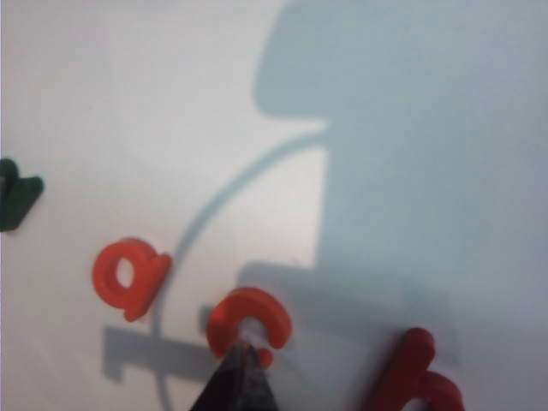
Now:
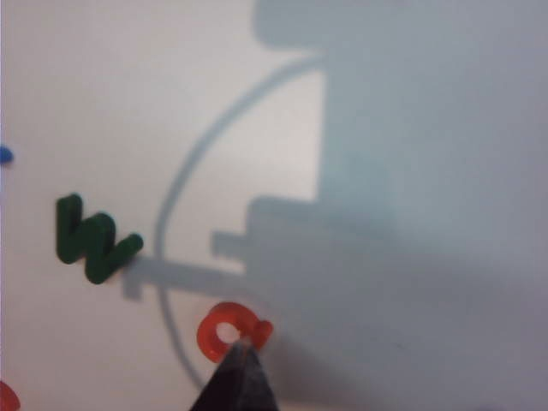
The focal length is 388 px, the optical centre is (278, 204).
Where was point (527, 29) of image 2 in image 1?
out of view
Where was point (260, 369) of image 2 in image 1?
on the gripper
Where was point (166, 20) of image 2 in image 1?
out of view
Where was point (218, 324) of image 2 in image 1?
[113, 261]
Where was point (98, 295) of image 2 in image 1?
[1, 249]
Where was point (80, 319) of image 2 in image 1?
out of view
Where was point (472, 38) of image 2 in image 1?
out of view
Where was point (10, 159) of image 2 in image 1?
out of view
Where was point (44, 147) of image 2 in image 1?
out of view
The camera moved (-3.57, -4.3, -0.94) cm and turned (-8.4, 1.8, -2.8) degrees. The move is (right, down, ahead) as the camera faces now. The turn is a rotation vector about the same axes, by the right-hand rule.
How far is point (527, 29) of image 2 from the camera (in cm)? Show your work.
Same point in image 1: out of view, so can't triangulate
Depth: about 8.9 cm
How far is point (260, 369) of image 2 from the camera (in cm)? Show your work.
Same point in image 1: it moves with the camera, so can't triangulate
Depth: about 8.6 cm
